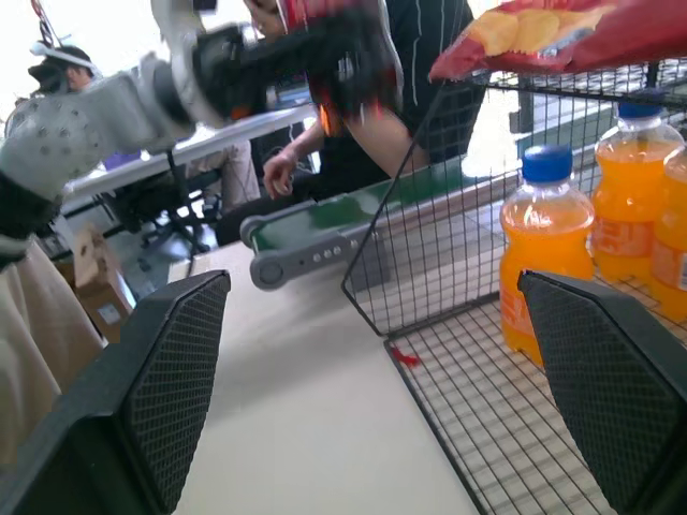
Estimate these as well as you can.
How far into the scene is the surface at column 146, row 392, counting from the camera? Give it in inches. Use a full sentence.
The z-distance from the camera to the surface at column 146, row 392 is 2.4in.
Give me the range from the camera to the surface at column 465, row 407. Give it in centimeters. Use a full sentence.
The z-distance from the camera to the surface at column 465, row 407 is 30.7cm.
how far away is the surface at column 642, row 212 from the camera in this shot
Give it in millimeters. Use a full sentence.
The surface at column 642, row 212 appears at a camera distance of 331mm.
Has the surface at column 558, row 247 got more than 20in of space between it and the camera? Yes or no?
no
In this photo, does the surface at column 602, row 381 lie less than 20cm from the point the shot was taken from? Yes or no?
yes
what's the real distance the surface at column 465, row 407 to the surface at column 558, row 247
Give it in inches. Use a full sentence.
The actual distance between the surface at column 465, row 407 and the surface at column 558, row 247 is close to 5.1in.
